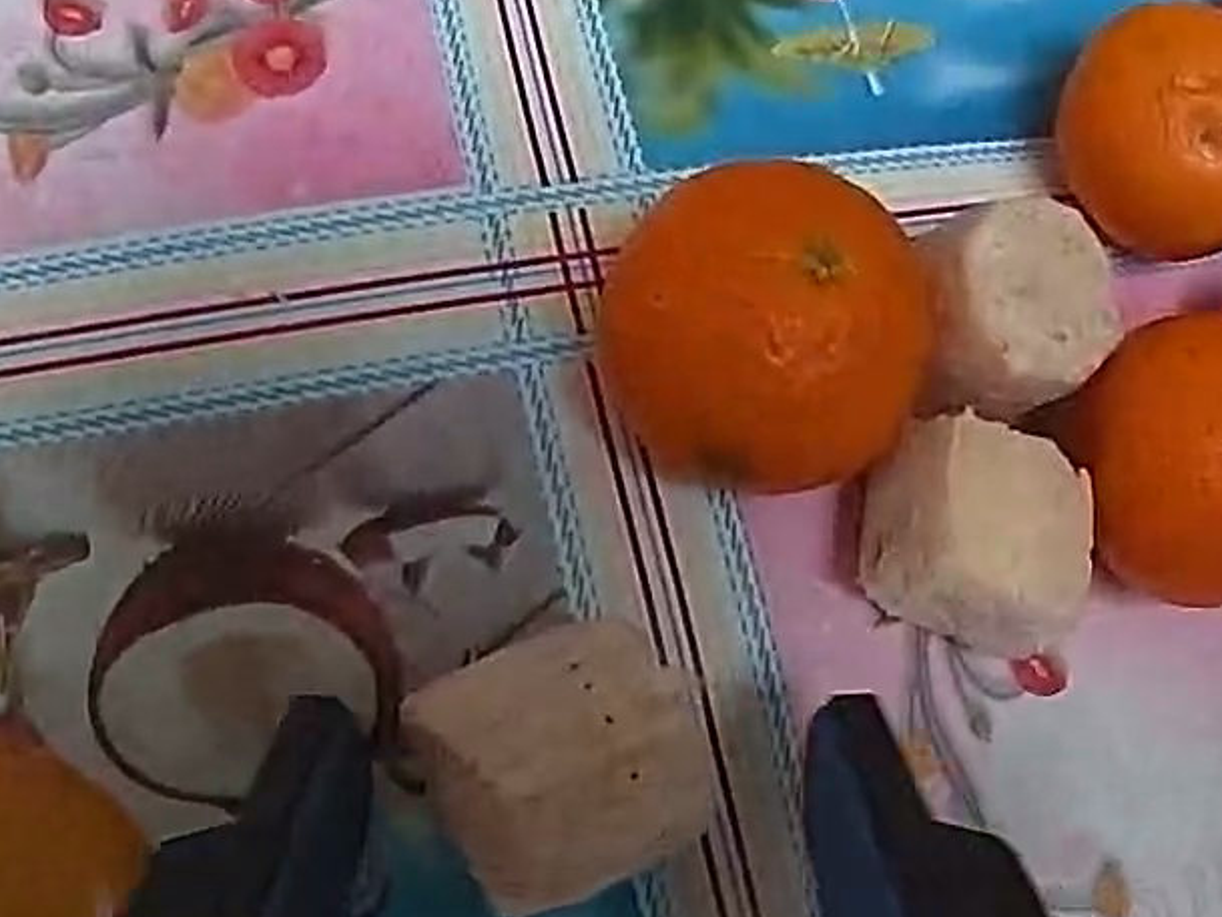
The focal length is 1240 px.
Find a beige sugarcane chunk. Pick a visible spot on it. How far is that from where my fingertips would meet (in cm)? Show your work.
Where the fingertips would meet: at (577, 728), depth ≈ 13.1 cm
Beige sugarcane chunk: at (558, 753), depth ≈ 10.9 cm
Forward = object depth - fingertip depth = 10.9 - 13.1 = -2.2 cm
Right of the fingertips ≈ -0.2 cm
Down from the fingertips ≈ -0.3 cm
Total distance = √(forward² + right² + down²) = √((-2.2)² + (-0.2)² + (-0.3)²) = 2.2 cm
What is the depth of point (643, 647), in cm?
11.7
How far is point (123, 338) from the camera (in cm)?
13.5
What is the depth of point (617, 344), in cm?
12.9
